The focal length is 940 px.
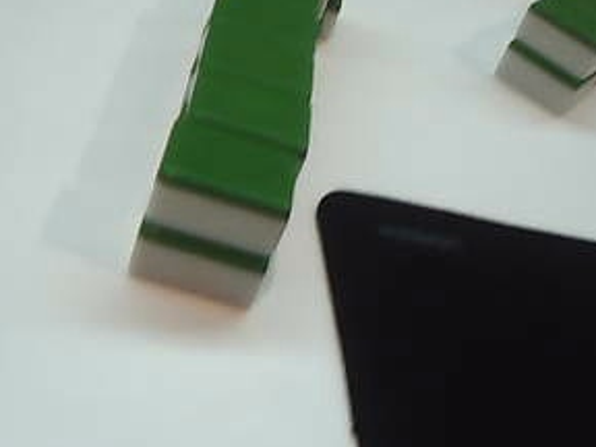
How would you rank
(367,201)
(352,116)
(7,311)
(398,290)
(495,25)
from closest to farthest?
(7,311) < (398,290) < (367,201) < (352,116) < (495,25)

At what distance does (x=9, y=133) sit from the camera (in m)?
0.344

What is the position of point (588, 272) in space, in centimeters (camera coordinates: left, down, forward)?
(-12.2, 2.0, 39.5)

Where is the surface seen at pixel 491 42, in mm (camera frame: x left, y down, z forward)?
(-112, -105, 540)

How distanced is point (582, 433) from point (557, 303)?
6.3cm

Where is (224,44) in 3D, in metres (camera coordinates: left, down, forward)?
(0.028, -0.068, 0.352)

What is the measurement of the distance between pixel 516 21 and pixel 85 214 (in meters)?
0.346

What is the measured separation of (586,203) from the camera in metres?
0.441

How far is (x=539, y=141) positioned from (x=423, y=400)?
20.6cm

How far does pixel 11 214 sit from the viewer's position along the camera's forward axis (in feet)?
1.032

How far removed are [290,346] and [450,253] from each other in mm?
92

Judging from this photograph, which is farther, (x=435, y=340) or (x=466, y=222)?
(x=466, y=222)

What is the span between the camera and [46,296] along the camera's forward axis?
0.965ft

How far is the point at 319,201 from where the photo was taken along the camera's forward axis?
0.371 metres

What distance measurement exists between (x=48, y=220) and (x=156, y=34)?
140 mm

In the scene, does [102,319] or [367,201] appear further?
[367,201]

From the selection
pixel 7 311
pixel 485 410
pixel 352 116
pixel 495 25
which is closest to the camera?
pixel 7 311

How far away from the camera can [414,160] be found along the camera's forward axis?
42.1 centimetres

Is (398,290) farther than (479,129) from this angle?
No

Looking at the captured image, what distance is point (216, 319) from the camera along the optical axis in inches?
12.21

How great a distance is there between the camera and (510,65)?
0.503 meters

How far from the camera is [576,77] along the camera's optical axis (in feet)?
1.591

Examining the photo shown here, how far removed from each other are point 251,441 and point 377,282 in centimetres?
8.9
